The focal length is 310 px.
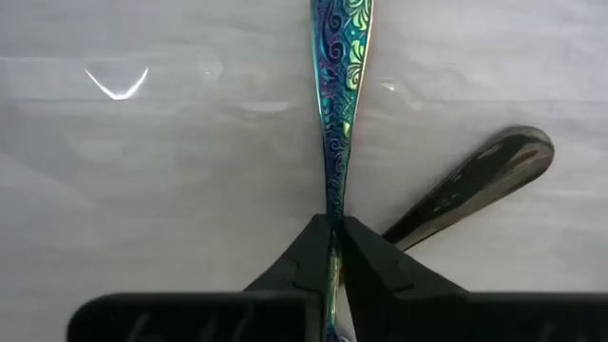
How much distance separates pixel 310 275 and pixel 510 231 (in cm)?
8.5

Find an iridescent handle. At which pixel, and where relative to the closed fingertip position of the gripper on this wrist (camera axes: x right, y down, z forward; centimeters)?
(339, 85), offset (-0.1, -4.3, -2.7)

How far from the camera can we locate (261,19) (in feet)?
0.288

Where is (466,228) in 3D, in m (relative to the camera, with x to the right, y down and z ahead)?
(0.057, 0.019, 0.108)

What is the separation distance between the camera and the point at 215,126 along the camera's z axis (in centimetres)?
10.0

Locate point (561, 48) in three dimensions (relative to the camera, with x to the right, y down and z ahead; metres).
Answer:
(0.072, -0.035, 0.086)

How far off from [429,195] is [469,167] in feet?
0.049

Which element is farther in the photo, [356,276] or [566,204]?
[566,204]

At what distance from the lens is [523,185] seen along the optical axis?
0.323ft

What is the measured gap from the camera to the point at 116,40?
0.303 feet

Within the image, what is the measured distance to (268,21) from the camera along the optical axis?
88 mm

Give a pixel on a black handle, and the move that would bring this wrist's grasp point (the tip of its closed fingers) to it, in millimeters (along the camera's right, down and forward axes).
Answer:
(475,185), offset (44, -15, -12)

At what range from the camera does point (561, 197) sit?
103mm

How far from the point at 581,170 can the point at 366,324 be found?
0.088 metres

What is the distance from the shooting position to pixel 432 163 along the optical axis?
3.95 inches

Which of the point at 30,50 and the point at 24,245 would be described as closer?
the point at 30,50

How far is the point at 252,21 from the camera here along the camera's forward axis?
8.8 cm

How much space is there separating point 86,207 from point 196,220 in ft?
0.138

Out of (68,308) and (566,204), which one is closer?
(566,204)
